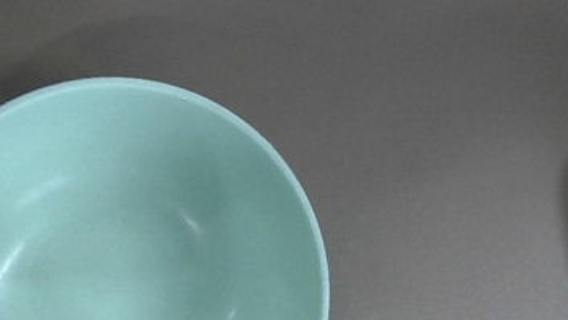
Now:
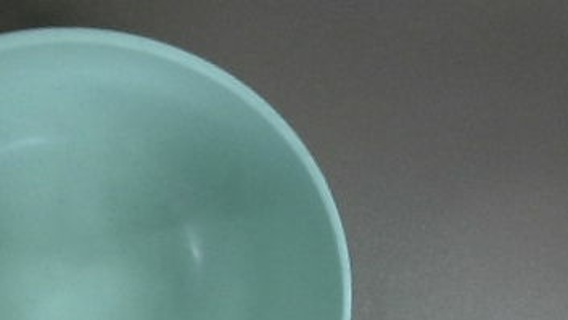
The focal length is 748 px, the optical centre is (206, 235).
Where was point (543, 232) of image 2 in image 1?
[494, 170]
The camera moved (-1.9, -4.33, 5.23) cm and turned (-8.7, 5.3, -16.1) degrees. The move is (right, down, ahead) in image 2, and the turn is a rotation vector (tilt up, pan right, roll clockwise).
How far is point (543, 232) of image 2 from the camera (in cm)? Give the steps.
Match in image 1: (494, 170)
Lens distortion: small
With the camera's turn undone = (494, 170) rotated by (8.7, -5.3, 16.1) degrees = (444, 131)
Disparity in y = 131 - 232 = -101 px
Pixels from centre = 131 - 235 = -104 px
Depth = (focal length * move down - pixels from centre * move ahead) / disparity = (748 * (-4.33) - (-104) * 5.23) / (-101) = (-3238.84 - (-543.92)) / (-101) = -2694.92 / (-101) = 26.7 cm
